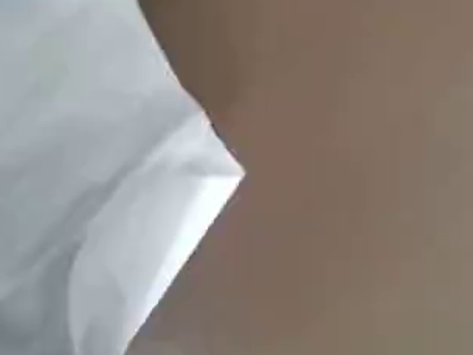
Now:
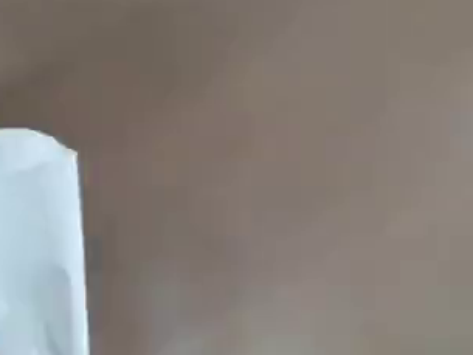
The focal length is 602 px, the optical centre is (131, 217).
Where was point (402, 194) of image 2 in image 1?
[364, 70]
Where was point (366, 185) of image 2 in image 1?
[307, 45]
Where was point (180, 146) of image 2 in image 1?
out of view
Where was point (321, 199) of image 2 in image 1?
[227, 67]
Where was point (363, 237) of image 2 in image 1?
[297, 150]
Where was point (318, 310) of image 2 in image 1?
[221, 281]
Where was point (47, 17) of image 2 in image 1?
out of view
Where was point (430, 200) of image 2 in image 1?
[405, 86]
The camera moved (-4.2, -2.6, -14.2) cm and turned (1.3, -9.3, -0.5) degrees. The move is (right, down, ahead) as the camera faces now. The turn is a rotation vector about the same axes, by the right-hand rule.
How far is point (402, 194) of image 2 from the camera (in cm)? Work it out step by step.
Same point in image 1: (364, 70)
Lens distortion: small
With the camera's turn undone = (364, 70) rotated by (-1.3, 9.3, 0.5) degrees = (485, 76)
Shift in y = 76 − 194 = -118 px
Pixels from centre = 76 − 217 = -141 px
Depth = (focal length × move down − pixels from centre × move ahead) ÷ shift = (602 × (-2.6) − (-141) × (-14.2)) ÷ (-118) = (-1565.2 − 2002.2) ÷ (-118) = -3567.4 ÷ (-118) = 30.2 cm
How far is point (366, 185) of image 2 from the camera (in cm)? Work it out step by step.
Same point in image 1: (307, 45)
Lens distortion: small
With the camera's turn undone = (307, 45) rotated by (-1.3, 9.3, 0.5) degrees = (419, 51)
Shift in y = 51 − 185 = -134 px
Pixels from centre = 51 − 217 = -166 px
Depth = (focal length × move down − pixels from centre × move ahead) ÷ shift = (602 × (-2.6) − (-166) × (-14.2)) ÷ (-134) = (-1565.2 − 2357.2) ÷ (-134) = -3922.4 ÷ (-134) = 29.3 cm
